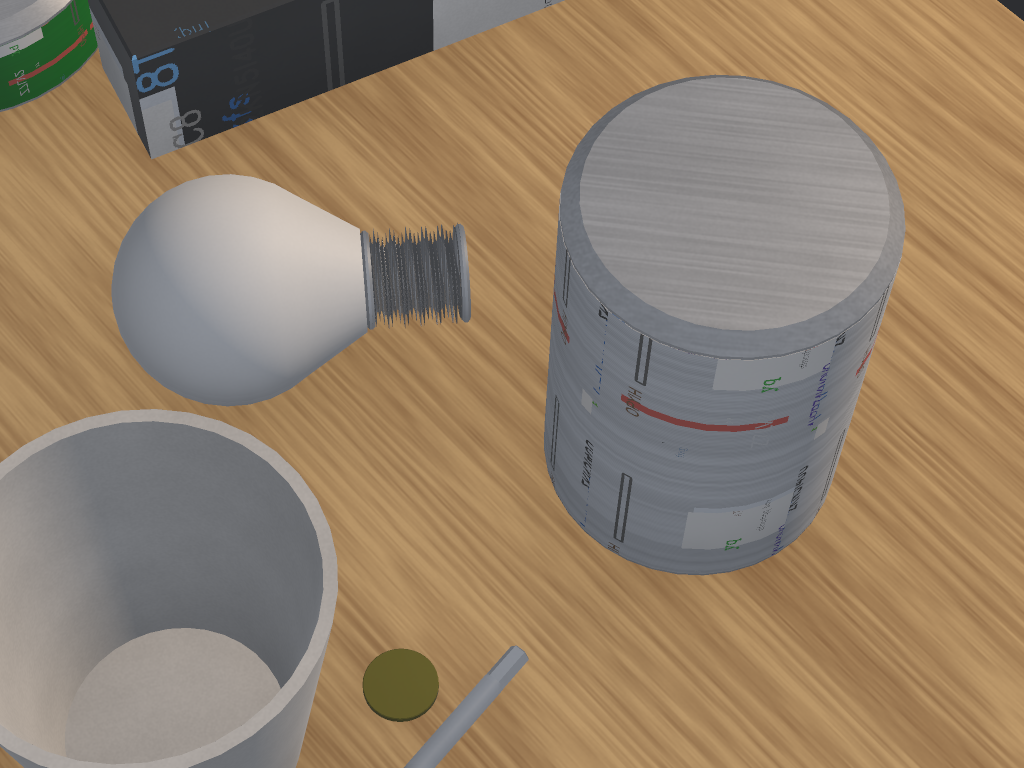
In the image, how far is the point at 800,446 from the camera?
0.49m

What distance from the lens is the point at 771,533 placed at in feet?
1.72

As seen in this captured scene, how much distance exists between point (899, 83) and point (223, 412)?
215 millimetres

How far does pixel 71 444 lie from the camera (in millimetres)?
462

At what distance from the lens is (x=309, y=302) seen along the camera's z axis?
1.720 ft

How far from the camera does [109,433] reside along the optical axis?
464 mm

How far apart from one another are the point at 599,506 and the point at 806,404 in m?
0.07

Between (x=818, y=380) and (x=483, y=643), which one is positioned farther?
(x=483, y=643)

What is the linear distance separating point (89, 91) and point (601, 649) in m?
0.22

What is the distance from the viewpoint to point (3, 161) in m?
0.60

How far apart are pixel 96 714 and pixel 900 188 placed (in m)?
0.26

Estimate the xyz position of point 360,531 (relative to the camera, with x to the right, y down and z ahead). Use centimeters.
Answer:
(-3.8, 3.7, 54.2)

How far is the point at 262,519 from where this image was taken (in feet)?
1.56

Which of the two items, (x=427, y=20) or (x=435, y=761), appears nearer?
(x=435, y=761)

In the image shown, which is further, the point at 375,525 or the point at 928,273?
the point at 928,273

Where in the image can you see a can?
[713,318]

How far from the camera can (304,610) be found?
474mm

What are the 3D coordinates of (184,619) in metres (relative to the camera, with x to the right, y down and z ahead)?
(-0.078, 0.056, 0.520)
